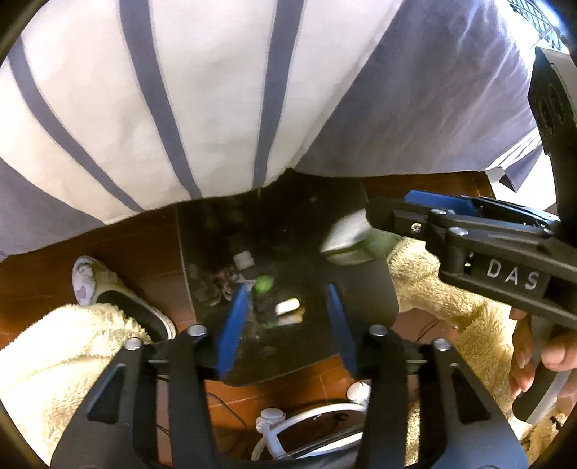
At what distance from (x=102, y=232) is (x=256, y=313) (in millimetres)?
385

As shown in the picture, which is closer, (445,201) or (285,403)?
(445,201)

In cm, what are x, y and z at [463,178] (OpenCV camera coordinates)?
(68.2, -21.5, 65.1)

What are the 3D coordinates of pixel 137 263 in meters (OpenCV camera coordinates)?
(-0.284, 0.056, 0.344)

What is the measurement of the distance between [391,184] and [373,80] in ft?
1.582

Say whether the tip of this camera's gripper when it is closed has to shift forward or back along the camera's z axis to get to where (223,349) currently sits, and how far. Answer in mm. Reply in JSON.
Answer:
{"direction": "back", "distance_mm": 54}

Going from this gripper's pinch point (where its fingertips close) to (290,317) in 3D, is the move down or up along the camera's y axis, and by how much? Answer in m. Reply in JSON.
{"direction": "down", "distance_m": 0.038}

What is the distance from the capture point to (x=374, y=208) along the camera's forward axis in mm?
126

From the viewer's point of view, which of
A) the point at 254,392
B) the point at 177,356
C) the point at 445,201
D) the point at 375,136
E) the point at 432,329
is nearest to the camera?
the point at 177,356

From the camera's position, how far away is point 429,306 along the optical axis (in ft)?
0.926

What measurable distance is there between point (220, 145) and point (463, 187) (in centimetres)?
87.0

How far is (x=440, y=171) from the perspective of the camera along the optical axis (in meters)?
0.268

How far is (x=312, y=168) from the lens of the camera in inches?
7.85

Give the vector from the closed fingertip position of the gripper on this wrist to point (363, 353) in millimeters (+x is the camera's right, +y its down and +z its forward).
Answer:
(27, 9, -61)

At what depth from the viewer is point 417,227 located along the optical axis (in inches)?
3.97

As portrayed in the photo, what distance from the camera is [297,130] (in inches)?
4.96

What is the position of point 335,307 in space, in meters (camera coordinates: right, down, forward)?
(0.022, 0.035, 0.100)

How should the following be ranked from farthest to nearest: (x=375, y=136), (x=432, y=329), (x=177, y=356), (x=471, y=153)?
1. (x=432, y=329)
2. (x=471, y=153)
3. (x=375, y=136)
4. (x=177, y=356)

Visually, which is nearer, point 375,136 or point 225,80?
point 225,80

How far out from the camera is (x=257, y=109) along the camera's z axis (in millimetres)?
98

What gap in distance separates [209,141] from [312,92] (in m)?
0.061

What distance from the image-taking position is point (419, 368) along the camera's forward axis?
6.3cm

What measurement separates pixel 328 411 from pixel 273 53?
487 mm

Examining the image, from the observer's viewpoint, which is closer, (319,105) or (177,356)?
(177,356)

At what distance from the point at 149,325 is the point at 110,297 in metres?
0.088

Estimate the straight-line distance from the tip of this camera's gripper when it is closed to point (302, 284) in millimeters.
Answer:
66

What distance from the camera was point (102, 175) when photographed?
0.312 feet
